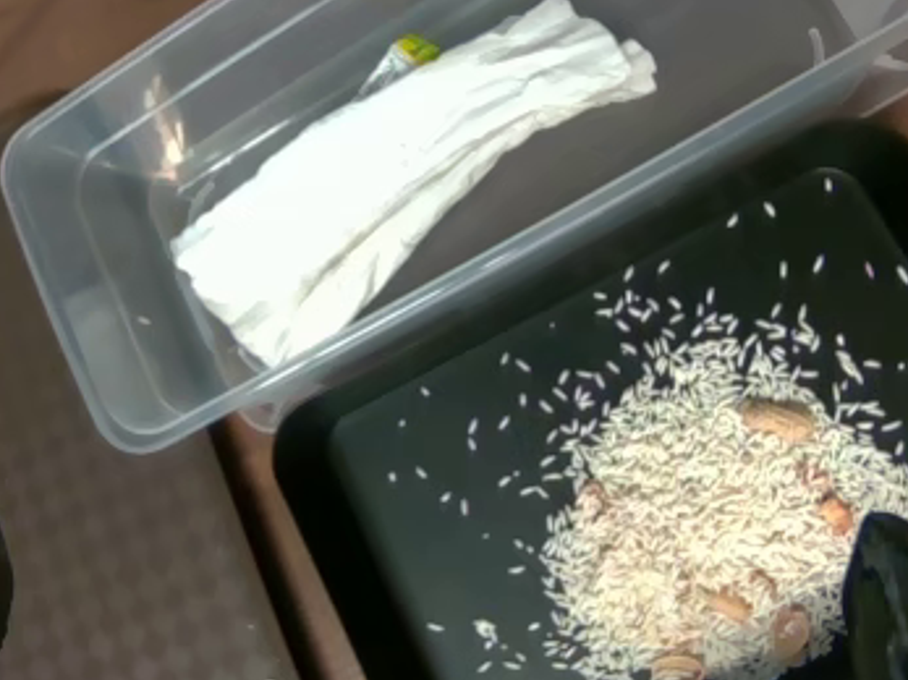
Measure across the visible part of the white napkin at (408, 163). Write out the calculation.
Real size ≈ 19.5 cm
Edges: (214, 312), (595, 21)
Size in pixels = √((595 − 214)² + (312 − 21)²) = 479 px
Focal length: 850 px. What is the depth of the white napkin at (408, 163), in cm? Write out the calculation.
Depth = focal length × real size / size in pixels = 850 × 19.5 / 479 = 34.6 cm
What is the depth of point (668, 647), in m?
0.333
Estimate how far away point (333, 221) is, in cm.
34.6
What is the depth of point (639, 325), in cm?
34.9
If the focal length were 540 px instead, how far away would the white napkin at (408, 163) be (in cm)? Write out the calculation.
Depth = focal length × real size / size in pixels = 540 × 19.5 / 479 = 22.0 cm
